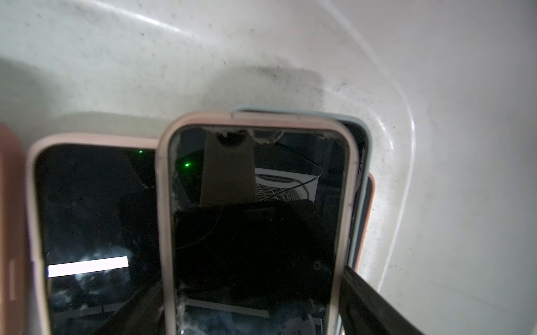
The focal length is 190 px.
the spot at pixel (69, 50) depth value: 7 cm.
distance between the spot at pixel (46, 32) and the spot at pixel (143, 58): 3 cm.
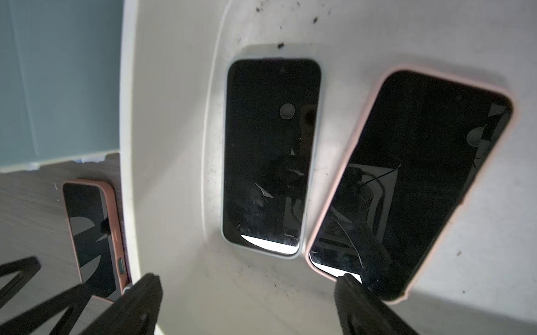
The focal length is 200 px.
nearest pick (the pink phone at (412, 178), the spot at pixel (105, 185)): The pink phone at (412, 178).
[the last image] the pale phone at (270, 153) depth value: 16 cm.
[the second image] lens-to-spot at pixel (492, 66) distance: 12 cm.
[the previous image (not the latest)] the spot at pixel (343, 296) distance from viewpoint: 9 cm.
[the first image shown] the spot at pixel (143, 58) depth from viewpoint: 8 cm.
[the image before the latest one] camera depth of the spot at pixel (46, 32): 7 cm.
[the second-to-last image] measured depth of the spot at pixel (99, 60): 7 cm.
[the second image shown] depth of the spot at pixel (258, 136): 16 cm.
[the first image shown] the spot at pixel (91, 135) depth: 8 cm.
